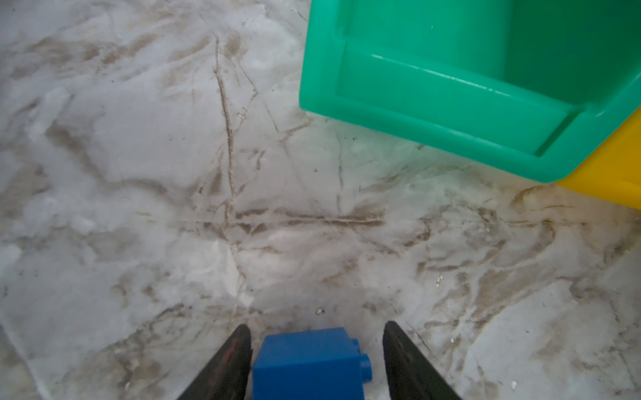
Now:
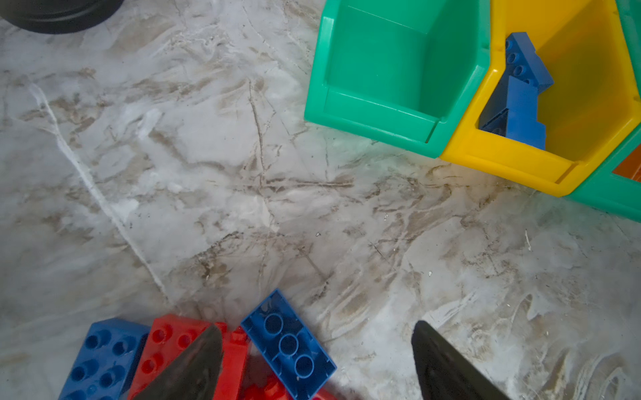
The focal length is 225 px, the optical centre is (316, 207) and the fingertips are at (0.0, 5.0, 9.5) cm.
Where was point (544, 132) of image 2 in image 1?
out of view
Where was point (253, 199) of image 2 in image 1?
[212, 247]
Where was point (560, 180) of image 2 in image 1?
out of view
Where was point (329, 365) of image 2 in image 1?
out of view
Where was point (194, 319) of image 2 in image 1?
out of view
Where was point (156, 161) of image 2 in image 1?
[55, 179]
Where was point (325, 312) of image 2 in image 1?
out of view
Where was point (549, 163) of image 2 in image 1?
out of view
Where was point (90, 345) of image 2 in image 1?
out of view
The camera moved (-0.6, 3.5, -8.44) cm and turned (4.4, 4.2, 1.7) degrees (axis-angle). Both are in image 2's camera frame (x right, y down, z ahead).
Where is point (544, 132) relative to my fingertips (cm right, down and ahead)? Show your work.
In image 1: out of view, so can't triangulate
Depth by eye ≈ 20.4 cm
Right of the camera ≈ 20.7 cm
Down from the camera ≈ -6.5 cm
Offset = (right, down, depth) − fingertips = (20.7, -6.5, 20.4) − (0.0, 5.0, 9.5) = (20.7, -11.5, 10.9) cm
Would the fingertips close on that exact spot? no
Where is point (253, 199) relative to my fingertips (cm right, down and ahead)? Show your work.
In image 1: (212, 247)
Lens distortion: small
Without the rotation = (212, 247) rotated by (-4.4, -4.2, -1.7) degrees = (191, 271)
Shift in y = 271 − 199 = 72 px
Pixels from centre = 271 − 207 = 64 px
Depth = (focal length × move down − pixels from centre × move ahead) ÷ shift = (225 × 3.5 − 64 × (-8.44)) ÷ 72 = (787.5 − (-540.16)) ÷ 72 = 1327.66 ÷ 72 = 18.4 cm
Right of the camera = (x − centre x) × depth ÷ focal length = (253 − 316) × 18.4 ÷ 225 = -5.2 cm
Down from the camera = (y − centre y) × depth ÷ focal length = (199 − 207) × 18.4 ÷ 225 = -0.7 cm
Offset = (right, down, depth) − fingertips = (-5.2, -0.7, 18.4) − (0.0, 5.0, 9.5) = (-5.2, -5.7, 8.9) cm
Would the fingertips close on that exact spot? no
